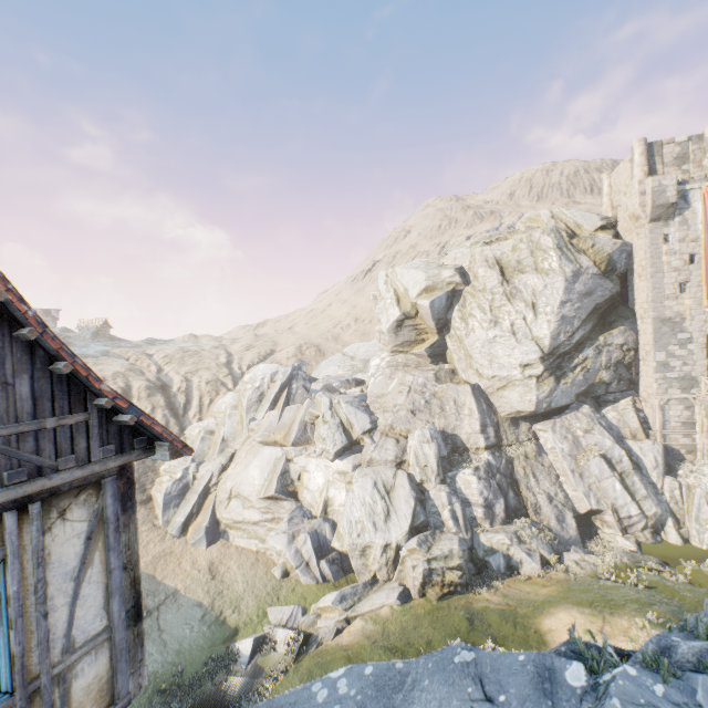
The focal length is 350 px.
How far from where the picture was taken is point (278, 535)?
22.7 metres

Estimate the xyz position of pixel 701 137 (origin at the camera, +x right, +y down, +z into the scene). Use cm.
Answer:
(2715, -1688, 2762)

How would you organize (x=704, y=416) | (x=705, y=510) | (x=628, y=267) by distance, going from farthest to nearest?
(x=628, y=267)
(x=704, y=416)
(x=705, y=510)

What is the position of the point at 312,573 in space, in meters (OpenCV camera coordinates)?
(-2.43, 12.87, 20.75)

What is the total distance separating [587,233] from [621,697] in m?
31.8

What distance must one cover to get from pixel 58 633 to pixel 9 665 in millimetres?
403

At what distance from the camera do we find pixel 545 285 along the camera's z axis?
85.8ft

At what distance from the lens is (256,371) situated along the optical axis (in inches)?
1412

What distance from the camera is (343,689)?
4434 millimetres

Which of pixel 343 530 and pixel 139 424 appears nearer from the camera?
pixel 139 424

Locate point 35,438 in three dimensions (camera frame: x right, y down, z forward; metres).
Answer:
(-3.21, 0.85, 3.57)

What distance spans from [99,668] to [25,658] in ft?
3.11

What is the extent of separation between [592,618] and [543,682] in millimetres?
14732

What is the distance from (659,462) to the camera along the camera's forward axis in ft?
76.0

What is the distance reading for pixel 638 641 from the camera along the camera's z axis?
13172 millimetres

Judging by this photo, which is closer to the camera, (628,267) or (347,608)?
(347,608)

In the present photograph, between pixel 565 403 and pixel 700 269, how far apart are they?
12.2 metres

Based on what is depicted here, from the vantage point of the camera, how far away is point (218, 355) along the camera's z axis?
2105 inches

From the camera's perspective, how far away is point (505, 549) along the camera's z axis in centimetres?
1975

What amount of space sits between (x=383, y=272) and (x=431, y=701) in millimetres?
35206

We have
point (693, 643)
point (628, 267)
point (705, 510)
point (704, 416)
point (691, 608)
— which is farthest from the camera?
point (628, 267)

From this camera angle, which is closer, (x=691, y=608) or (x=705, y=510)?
(x=691, y=608)

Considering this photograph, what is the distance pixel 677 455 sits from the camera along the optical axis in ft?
79.2
